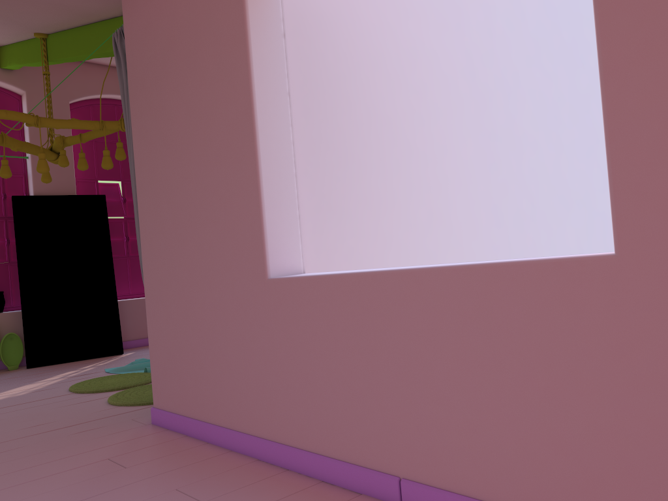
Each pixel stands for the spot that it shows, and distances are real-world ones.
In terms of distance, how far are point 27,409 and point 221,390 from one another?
241cm

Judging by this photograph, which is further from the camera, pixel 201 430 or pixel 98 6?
pixel 98 6

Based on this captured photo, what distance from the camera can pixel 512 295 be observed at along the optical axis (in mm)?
1876

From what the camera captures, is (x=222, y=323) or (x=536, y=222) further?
(x=536, y=222)

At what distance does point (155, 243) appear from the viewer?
374 cm

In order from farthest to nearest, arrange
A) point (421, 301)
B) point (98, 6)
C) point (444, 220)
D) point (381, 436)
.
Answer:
point (98, 6)
point (444, 220)
point (381, 436)
point (421, 301)

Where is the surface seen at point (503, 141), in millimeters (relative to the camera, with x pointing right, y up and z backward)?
(1340, 918, -4579)

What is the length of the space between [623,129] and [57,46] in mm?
5858

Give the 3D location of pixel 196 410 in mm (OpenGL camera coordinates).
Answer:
(-820, -916, -3454)

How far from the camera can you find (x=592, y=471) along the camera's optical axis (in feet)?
5.62

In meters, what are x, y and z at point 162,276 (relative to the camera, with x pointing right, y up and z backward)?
(-1.10, -0.13, -3.69)

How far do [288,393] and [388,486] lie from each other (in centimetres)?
70

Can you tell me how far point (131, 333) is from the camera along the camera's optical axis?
8409 mm

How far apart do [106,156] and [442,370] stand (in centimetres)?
416

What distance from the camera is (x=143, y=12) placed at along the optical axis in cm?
369

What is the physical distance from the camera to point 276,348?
2.83m

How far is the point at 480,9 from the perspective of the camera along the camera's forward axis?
14.7 ft

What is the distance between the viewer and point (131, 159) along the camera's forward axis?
398 centimetres

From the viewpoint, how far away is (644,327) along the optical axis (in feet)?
5.20

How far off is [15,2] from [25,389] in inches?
139

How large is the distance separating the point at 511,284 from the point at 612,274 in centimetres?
32

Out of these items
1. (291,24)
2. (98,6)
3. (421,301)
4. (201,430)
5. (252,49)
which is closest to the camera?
(421,301)

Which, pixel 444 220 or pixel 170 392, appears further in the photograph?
pixel 444 220
